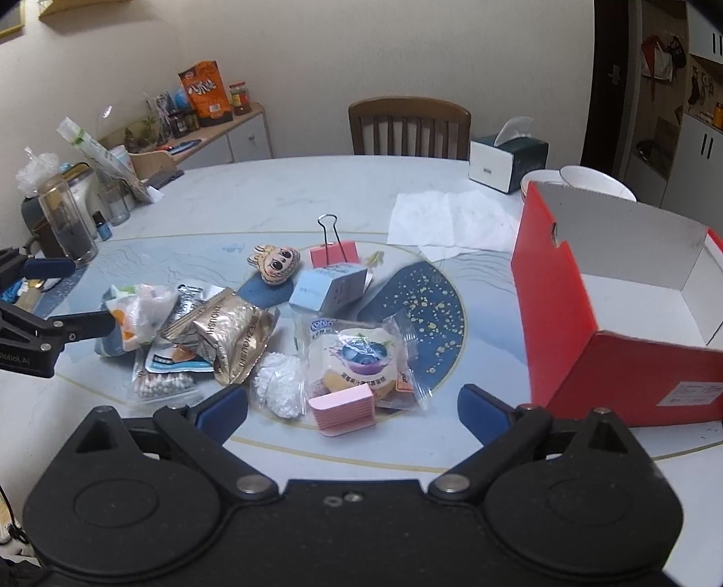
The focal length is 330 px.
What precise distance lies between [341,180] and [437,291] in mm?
324

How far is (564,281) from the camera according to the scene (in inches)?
8.02

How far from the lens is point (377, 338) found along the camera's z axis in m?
0.25

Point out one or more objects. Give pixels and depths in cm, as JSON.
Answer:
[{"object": "chair", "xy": [410, 126], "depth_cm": 113.7}]

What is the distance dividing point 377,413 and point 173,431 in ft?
0.65

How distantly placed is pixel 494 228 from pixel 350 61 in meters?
1.01

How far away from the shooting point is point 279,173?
62.6 centimetres

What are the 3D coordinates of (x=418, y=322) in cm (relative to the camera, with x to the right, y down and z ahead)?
(6.1, 1.3, 31.6)

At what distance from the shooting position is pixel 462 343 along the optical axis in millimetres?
293

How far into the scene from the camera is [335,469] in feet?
0.72

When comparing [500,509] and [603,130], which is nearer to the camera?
[500,509]

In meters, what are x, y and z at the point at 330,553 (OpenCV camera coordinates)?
(-0.003, 0.037, 0.041)

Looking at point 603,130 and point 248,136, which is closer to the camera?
point 248,136

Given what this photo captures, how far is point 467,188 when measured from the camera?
51.7 centimetres

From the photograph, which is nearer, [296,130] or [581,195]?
[581,195]

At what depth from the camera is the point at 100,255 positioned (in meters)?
0.49

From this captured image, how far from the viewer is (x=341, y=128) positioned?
1.21 meters

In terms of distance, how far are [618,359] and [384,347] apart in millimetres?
163
